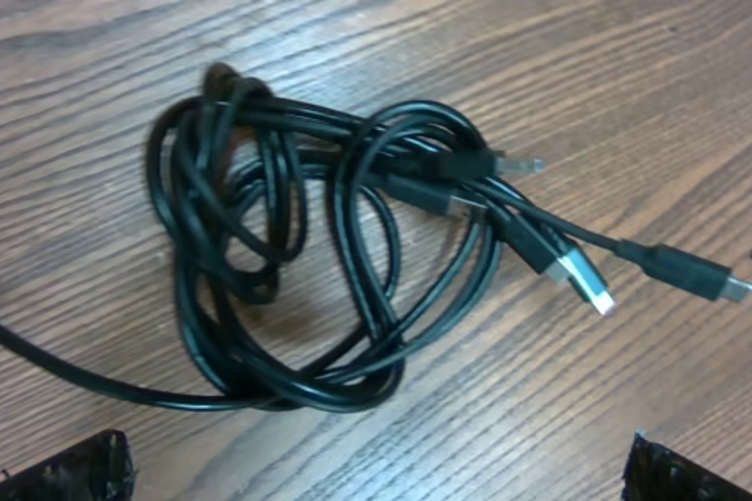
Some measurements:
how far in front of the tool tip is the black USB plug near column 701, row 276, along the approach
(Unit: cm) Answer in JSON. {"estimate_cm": 7.9}
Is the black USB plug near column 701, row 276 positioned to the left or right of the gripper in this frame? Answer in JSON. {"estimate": "right"}
